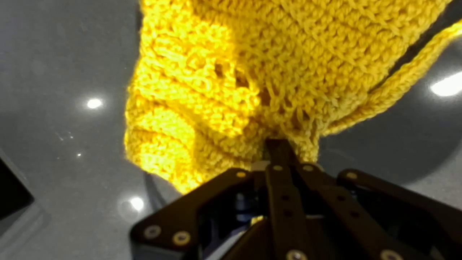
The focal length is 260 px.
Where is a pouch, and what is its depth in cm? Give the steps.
Pixel: (317, 47)
Edges: (127, 97), (401, 97)
Span in the image = 401 - 127 = 274 px
True span: about 17.4 cm
Distance = focal length * true span / span in the image = 260 * 17.4 / 274 = 16.5 cm
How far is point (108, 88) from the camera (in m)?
0.216
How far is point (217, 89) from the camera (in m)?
0.162
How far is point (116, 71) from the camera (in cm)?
21.1
